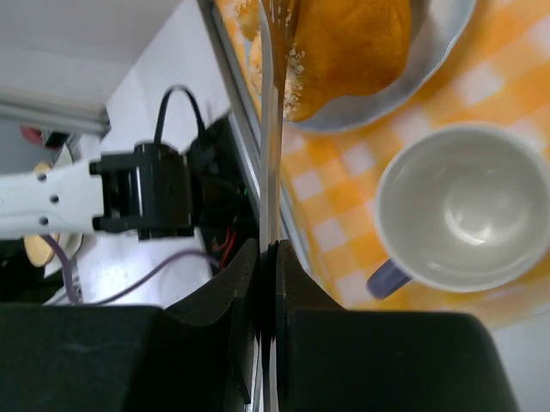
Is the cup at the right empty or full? Empty
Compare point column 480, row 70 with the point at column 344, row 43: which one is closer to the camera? point at column 344, row 43
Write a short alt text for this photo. A robot gripper holds a fork over a table with a plate of orange food, a white cup and a checked cloth.
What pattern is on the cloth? It has a checked pattern in orange-yellow and white.
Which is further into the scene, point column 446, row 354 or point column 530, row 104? point column 530, row 104
